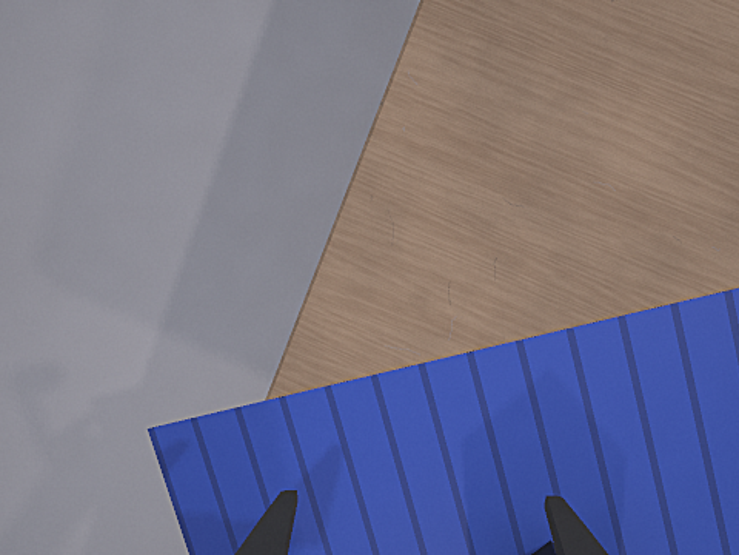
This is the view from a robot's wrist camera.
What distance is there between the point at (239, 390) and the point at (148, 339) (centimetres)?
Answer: 19.6 centimetres.
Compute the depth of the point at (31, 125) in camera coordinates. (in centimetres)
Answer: 96.6 centimetres.
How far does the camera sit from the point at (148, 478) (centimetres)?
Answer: 102.9 centimetres.
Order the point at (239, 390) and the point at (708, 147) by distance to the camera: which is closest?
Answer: The point at (708, 147).
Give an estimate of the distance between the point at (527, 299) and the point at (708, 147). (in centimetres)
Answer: 10.7 centimetres.
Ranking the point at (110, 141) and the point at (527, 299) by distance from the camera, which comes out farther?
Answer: The point at (110, 141).
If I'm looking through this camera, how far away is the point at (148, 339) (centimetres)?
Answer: 99.1 centimetres.
